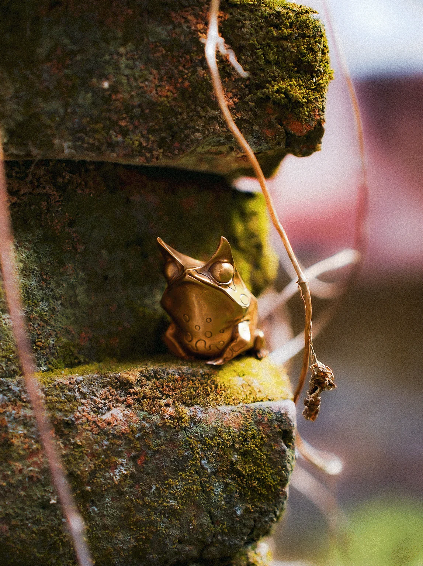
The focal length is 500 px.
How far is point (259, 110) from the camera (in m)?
0.206
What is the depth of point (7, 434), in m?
0.179
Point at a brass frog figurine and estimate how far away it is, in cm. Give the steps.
Pixel: (209, 308)
Edge pixels: (158, 237), (234, 356)
Span in the image = √((234 − 158)² + (356 − 237)²) = 141 px
Actual span ≈ 5.9 cm
Distance = focal length × actual span / span in the image = 500 × 5.9 / 141 = 20.9 cm
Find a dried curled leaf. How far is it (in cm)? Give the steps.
Pixel: (317, 388)
Edge pixels: (308, 419), (324, 364)
Span in the image = √((324 − 308)² + (419 − 364)²) = 57 px
Actual span ≈ 2.1 cm
Distance = focal length × actual span / span in the image = 500 × 2.1 / 57 = 18.4 cm
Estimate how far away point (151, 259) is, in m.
0.234
